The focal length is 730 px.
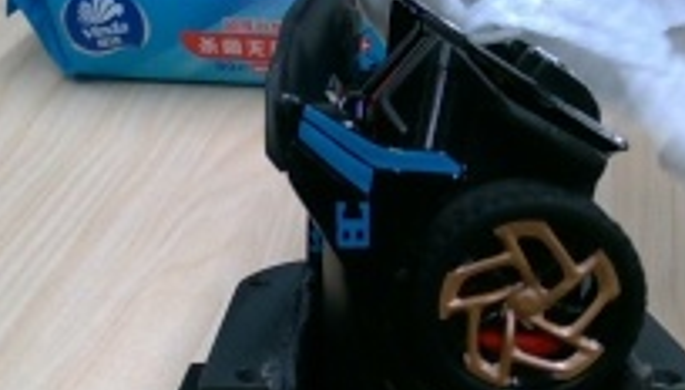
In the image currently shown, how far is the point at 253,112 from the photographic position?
31.6 cm

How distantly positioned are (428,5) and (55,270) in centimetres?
19.7

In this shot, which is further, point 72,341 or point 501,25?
point 72,341

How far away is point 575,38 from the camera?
10.6cm

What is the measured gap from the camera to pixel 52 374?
0.705 ft

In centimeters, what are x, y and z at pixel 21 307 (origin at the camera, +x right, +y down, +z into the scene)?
(-10.3, 3.6, 23.5)

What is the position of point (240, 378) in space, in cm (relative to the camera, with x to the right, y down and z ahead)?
(-1.1, 1.9, 7.5)

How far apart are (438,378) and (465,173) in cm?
2.1

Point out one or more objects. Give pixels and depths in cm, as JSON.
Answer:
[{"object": "wipe", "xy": [589, 8], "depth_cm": 10.6}]

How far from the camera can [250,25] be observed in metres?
0.303

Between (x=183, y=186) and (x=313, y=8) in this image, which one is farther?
(x=183, y=186)

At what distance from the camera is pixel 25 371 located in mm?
216

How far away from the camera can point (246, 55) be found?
0.312m

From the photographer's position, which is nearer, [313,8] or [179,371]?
[313,8]

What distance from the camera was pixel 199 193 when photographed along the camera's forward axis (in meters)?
0.277

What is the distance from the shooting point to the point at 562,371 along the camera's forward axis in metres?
0.073

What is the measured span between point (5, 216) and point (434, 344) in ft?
0.775
